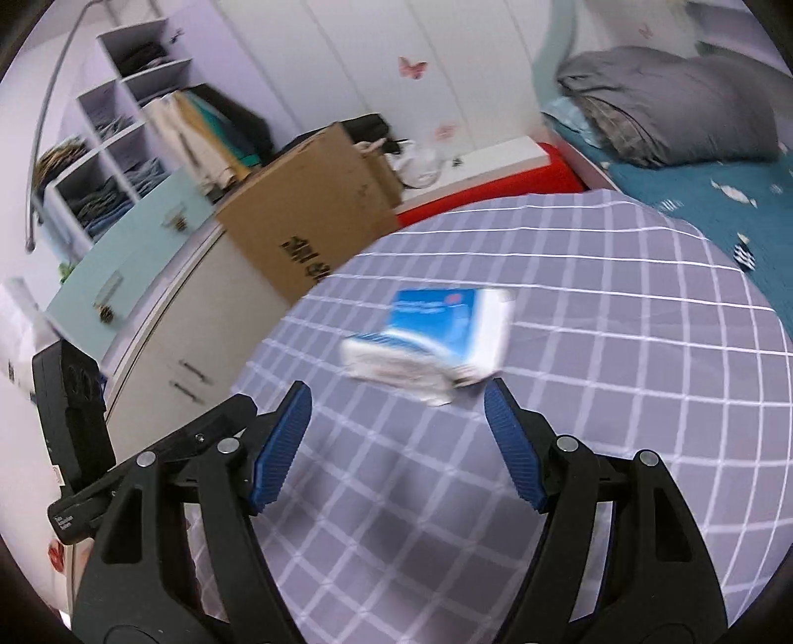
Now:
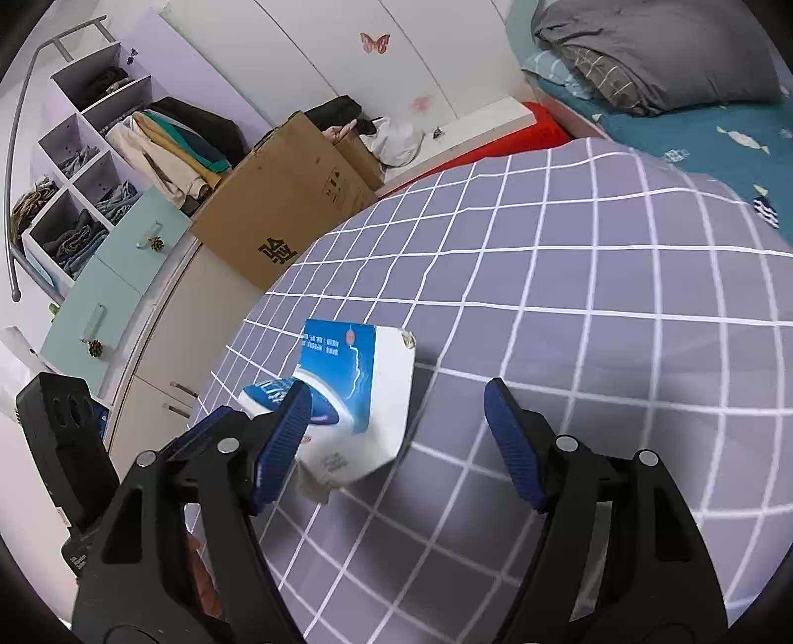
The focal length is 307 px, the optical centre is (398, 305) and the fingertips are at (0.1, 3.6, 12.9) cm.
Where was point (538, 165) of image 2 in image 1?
[553, 205]
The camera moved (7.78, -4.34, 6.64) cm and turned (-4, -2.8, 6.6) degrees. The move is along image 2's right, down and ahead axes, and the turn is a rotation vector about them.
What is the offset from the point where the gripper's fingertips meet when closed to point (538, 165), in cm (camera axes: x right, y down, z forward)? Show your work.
In image 1: (553, 205)
Lens distortion: too large to triangulate
Depth by eye ≈ 18.6 cm
Right of the camera ≈ 10.1 cm
Down from the camera ≈ -10.0 cm
Offset = (right, down, depth) - fingertips = (10.1, -10.0, 18.6) - (0.1, 3.6, 12.9) = (10.0, -13.6, 5.7) cm
Between the fingers? no
